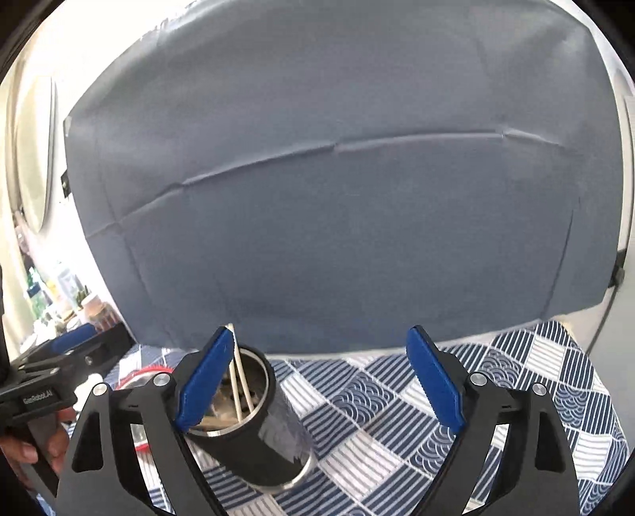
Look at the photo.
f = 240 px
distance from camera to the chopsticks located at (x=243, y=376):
20.1 cm
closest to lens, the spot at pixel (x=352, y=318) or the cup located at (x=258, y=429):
the cup located at (x=258, y=429)
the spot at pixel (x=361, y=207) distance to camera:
26.8 cm
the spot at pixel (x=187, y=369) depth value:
7.7 cm
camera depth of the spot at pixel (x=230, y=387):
20.3 cm
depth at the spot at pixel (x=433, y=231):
26.7 cm
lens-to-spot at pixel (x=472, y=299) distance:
30.0 cm
